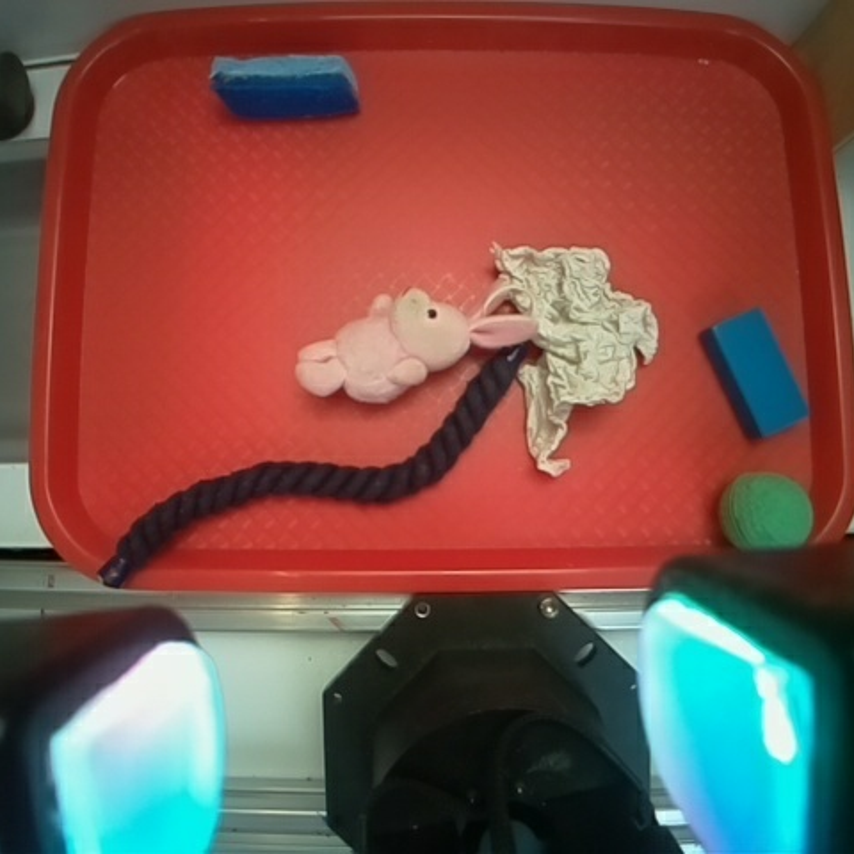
At which pixel can you see a crumpled paper, and how far away, in mm?
Answer: 577,337, 266 millimetres
Where in the image can you see a blue sponge?
Answer: 283,88
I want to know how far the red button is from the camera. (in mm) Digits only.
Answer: Red button not found
